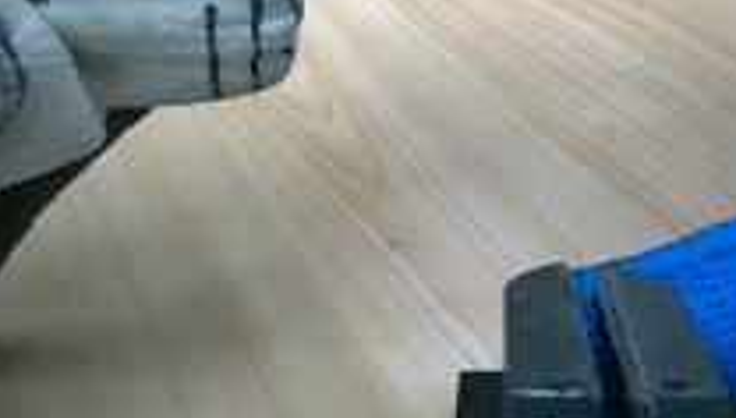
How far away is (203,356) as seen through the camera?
220 mm

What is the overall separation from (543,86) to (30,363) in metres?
0.182

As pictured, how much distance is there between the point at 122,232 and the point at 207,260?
0.035 meters

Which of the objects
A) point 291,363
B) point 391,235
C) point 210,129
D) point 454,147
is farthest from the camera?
point 210,129

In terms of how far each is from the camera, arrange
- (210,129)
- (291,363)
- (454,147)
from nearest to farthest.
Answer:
(291,363), (454,147), (210,129)

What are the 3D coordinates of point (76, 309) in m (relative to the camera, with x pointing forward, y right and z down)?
(0.243, -0.083, 0.030)

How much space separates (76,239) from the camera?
0.264 metres

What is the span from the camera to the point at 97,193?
0.279 m

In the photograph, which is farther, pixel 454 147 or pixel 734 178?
pixel 454 147

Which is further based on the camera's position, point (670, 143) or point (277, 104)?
point (277, 104)

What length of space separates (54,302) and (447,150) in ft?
0.419

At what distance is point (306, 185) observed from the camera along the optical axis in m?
0.260

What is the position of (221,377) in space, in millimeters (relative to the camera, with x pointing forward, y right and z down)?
(213, -38, 45)

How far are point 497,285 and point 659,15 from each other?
143 millimetres

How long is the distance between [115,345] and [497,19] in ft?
0.601

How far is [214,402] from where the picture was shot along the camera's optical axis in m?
0.208

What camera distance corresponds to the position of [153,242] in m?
0.256

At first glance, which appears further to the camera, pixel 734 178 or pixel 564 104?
pixel 564 104

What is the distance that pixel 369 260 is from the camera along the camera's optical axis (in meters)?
0.231

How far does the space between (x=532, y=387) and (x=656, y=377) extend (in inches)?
0.50

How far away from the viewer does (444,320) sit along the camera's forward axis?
0.688ft

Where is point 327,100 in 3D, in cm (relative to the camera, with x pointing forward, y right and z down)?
(29.1, -1.3, -3.9)

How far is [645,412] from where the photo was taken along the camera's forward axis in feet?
0.231
